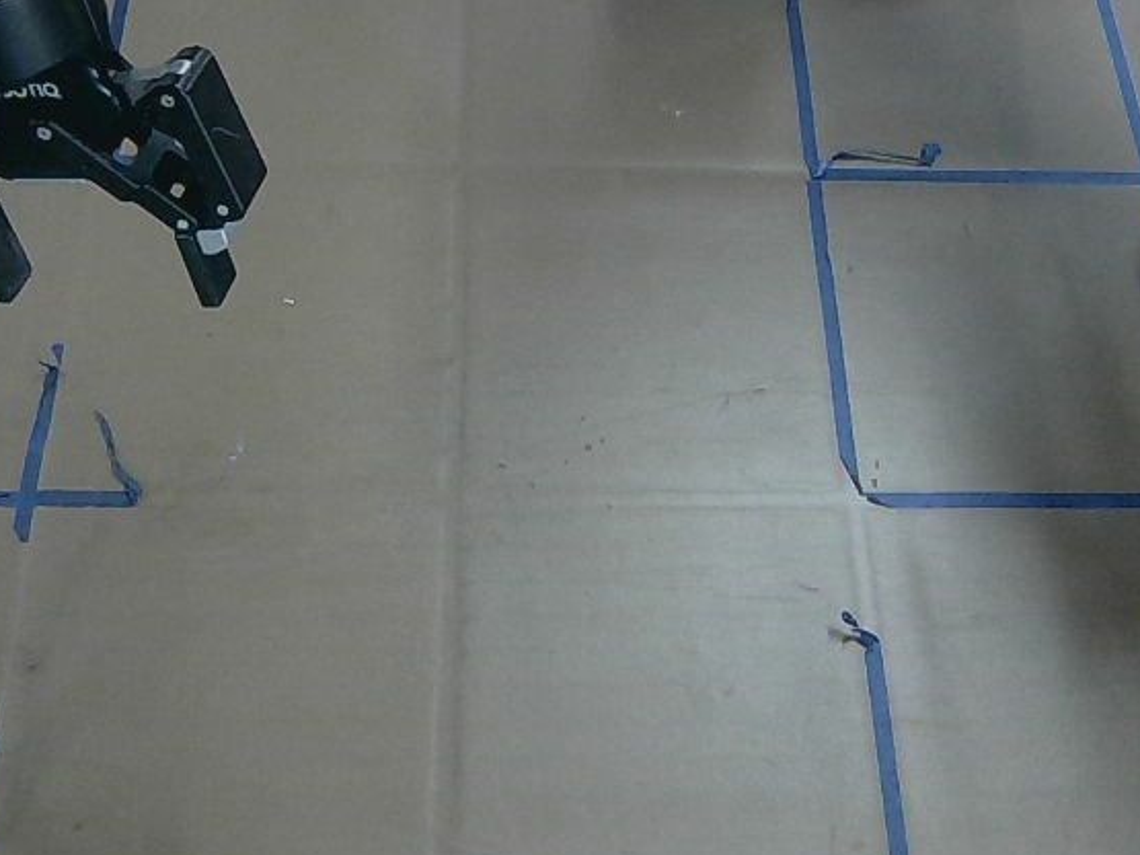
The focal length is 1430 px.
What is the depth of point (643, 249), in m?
0.94
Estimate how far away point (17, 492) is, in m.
0.84
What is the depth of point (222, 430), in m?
0.87
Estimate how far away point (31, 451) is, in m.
0.86
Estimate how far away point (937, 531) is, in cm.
85.7
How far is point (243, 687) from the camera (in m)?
0.80
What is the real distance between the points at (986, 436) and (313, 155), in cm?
47.8
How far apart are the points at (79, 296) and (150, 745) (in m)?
0.29
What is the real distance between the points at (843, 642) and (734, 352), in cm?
19.2
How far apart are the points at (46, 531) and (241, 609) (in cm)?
12.7
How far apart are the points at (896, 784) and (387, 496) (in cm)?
33.0
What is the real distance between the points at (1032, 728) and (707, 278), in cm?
33.4
